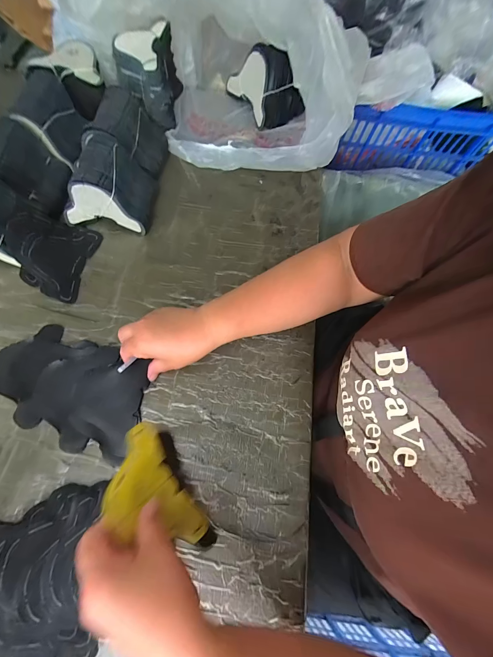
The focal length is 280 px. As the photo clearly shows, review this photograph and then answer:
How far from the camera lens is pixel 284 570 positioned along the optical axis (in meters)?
0.291

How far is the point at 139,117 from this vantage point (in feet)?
1.517

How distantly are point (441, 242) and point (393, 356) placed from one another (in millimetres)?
102

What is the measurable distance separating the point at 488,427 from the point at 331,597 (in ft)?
1.016

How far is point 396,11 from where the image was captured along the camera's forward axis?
2.197 feet

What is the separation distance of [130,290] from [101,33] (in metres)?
0.444

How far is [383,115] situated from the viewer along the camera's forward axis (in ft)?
2.126

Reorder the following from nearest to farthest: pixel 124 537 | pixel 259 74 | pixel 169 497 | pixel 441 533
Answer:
1. pixel 441 533
2. pixel 124 537
3. pixel 169 497
4. pixel 259 74

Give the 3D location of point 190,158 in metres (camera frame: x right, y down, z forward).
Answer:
(-0.110, -0.307, 0.530)

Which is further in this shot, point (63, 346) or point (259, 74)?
point (259, 74)

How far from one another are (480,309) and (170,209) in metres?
0.448

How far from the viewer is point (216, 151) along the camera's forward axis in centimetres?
51.4

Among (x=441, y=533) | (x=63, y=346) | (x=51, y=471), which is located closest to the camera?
(x=441, y=533)

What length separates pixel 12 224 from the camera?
38.3 centimetres

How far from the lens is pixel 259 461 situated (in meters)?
0.339

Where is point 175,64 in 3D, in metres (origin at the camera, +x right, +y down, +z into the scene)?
(-0.144, -0.500, 0.563)

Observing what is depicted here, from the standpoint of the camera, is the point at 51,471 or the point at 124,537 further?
the point at 51,471

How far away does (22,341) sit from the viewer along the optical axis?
1.208ft

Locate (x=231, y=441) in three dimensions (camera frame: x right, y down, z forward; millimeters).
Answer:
(-23, 149, 346)

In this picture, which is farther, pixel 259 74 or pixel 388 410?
pixel 259 74

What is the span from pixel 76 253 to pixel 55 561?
1.353 ft

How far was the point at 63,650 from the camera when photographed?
0.225 metres

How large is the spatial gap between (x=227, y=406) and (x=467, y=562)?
25.3cm
